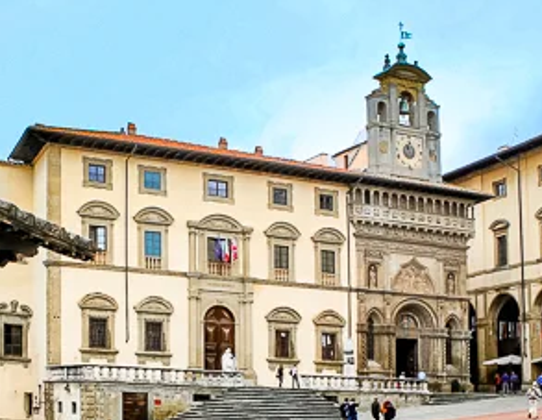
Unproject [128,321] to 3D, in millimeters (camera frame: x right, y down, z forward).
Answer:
(-7437, 5792, 52188)

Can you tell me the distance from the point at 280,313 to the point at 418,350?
985 cm

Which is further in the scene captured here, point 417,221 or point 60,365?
point 417,221

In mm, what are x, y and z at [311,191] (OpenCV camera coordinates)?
(2321, -1042, 59286)

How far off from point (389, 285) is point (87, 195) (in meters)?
19.5

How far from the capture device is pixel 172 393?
48.0 meters

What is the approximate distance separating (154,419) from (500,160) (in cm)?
3258

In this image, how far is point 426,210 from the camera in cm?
6296

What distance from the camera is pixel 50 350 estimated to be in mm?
49307

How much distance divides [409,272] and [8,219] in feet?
174

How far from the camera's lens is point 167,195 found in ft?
179

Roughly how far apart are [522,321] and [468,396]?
488 inches

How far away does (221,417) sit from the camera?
45100mm

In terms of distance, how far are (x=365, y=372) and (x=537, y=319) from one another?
540 inches

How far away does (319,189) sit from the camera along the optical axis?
59591 mm

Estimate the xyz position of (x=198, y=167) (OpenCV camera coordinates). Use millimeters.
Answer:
(-3986, -2337, 55862)

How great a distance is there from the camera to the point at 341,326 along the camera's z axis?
58869mm

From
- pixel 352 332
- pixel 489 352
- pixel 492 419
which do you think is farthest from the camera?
pixel 489 352

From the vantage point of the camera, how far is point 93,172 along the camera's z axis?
52.4 metres

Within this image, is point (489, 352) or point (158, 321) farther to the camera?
point (489, 352)

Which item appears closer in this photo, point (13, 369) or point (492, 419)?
point (492, 419)

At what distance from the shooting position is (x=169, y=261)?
54212 millimetres

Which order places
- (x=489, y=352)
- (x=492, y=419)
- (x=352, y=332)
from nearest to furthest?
(x=492, y=419), (x=352, y=332), (x=489, y=352)
